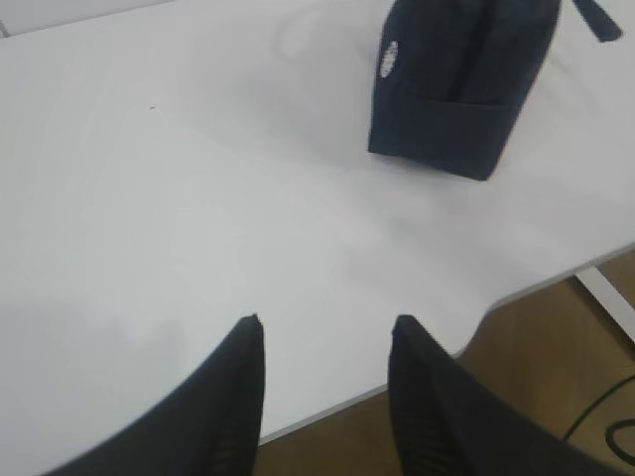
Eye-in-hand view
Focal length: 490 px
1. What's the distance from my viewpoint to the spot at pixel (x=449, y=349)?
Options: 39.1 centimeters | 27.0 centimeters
39.1 centimeters
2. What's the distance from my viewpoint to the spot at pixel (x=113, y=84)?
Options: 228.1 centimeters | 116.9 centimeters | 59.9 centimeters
59.9 centimeters
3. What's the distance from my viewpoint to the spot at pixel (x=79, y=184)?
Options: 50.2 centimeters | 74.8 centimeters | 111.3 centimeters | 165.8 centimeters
50.2 centimeters
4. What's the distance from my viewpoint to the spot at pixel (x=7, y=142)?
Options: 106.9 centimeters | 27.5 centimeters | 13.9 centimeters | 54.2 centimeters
54.2 centimeters
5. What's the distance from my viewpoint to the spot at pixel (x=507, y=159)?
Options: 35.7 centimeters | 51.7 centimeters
51.7 centimeters
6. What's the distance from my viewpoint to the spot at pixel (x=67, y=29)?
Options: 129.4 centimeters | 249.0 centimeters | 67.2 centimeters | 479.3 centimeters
67.2 centimeters
